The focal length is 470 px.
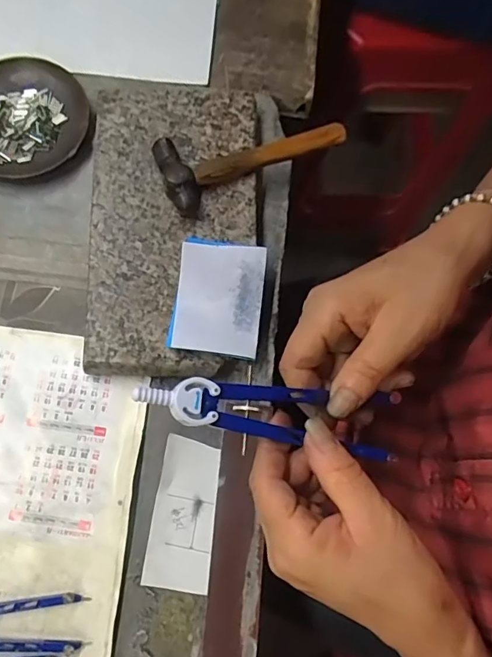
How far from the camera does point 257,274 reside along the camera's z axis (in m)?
0.379

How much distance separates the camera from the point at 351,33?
706 millimetres

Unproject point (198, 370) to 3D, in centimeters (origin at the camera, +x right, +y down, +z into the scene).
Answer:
(-3.9, 3.3, 34.9)

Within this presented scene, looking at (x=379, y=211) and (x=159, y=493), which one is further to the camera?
(x=379, y=211)

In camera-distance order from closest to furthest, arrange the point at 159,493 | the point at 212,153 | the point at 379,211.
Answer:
the point at 159,493 → the point at 212,153 → the point at 379,211

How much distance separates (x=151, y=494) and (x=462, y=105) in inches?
30.43

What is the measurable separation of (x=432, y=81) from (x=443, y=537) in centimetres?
68.8

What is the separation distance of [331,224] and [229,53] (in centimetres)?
56.5

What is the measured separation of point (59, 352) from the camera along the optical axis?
35.8cm

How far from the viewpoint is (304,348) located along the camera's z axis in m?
0.269

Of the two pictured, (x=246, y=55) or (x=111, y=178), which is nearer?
(x=111, y=178)

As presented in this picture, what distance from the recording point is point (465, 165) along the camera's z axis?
3.121 feet

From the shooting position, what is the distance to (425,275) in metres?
0.274

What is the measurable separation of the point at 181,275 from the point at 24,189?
0.168 meters

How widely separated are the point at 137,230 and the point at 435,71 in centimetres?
57.7

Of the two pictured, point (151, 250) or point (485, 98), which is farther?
point (485, 98)

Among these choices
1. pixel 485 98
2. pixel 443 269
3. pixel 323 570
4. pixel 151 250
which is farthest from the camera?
pixel 485 98

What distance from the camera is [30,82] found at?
43.2 cm

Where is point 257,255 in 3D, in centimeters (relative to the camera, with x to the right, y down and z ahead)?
(0.4, -5.3, 38.3)

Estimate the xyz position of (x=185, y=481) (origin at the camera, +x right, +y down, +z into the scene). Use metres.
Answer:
(-0.048, 0.117, 0.340)

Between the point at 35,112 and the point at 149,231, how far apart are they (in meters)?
0.165

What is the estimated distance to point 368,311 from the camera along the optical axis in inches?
10.61

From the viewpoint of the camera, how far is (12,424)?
1.096ft
